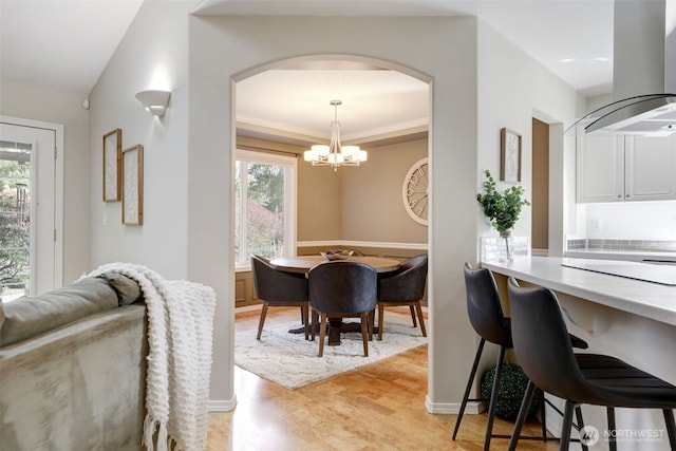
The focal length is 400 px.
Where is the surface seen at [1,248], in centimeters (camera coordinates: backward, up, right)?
(-339, -20, -287)

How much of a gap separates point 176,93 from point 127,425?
6.70 feet

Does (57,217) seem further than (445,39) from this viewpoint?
Yes

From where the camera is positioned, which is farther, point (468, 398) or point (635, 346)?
point (468, 398)

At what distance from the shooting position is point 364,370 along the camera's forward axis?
3.20 m

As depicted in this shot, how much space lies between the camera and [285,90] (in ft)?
13.0

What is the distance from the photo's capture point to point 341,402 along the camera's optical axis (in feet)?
8.58

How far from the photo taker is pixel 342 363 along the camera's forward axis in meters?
3.32

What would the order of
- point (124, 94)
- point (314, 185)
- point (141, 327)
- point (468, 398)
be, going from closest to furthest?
point (141, 327) → point (468, 398) → point (124, 94) → point (314, 185)

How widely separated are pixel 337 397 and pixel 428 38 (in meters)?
2.42

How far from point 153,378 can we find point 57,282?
314 centimetres

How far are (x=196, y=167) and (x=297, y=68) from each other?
1000 mm

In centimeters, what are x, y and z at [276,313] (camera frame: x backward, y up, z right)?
(-522, -115, -81)

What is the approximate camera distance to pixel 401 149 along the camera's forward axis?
5.68m

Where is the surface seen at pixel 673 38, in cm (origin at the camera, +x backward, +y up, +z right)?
(-182, 86, 153)

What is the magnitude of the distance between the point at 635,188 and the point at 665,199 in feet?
0.84

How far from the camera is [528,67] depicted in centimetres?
303

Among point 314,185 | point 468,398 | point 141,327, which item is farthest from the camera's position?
point 314,185

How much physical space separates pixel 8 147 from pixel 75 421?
3442 millimetres

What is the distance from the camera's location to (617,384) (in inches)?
45.8

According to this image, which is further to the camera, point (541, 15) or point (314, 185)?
point (314, 185)

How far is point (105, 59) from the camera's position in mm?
3629

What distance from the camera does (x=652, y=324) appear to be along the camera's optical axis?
4.67ft
